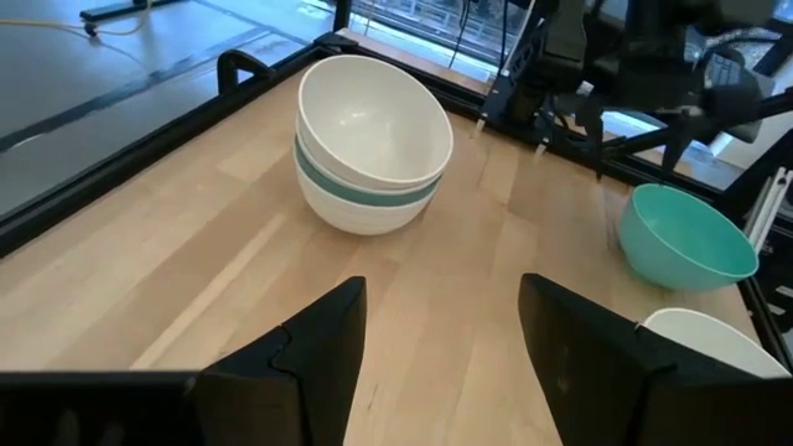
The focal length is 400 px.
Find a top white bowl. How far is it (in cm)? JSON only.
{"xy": [373, 122], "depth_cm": 42.3}
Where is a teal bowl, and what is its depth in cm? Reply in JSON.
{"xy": [714, 255], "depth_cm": 48.9}
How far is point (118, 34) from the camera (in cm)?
235.0
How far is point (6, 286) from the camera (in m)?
0.300
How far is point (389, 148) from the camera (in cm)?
42.9
